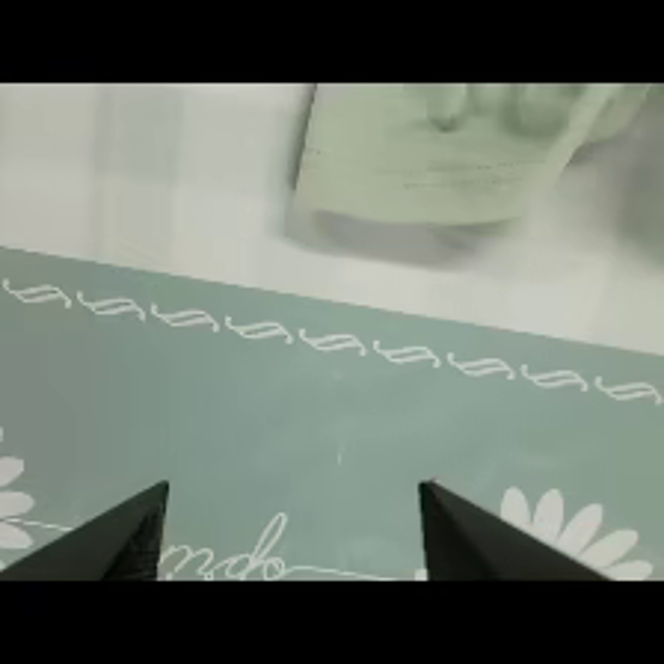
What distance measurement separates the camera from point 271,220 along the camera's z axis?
0.31m

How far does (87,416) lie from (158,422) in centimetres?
3.5

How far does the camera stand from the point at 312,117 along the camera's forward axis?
303 millimetres

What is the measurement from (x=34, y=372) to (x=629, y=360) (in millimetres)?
284

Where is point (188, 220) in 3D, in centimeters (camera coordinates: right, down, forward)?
(-4.6, -6.8, 31.1)

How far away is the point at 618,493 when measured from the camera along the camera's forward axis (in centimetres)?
33.6

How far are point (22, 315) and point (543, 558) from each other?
0.26 metres

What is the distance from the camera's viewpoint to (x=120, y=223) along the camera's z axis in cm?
31.1

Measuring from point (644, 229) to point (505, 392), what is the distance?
3.79 inches

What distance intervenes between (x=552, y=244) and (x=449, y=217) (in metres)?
0.05

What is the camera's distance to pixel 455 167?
0.31m

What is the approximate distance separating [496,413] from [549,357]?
3.6 cm

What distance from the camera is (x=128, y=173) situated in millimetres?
306

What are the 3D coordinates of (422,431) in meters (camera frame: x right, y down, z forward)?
(0.065, 0.030, 0.331)

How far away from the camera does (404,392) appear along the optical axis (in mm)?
327

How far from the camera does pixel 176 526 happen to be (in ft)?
1.12

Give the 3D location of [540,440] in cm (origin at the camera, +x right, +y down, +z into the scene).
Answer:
(12.3, 3.5, 33.1)

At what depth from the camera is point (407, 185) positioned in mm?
309
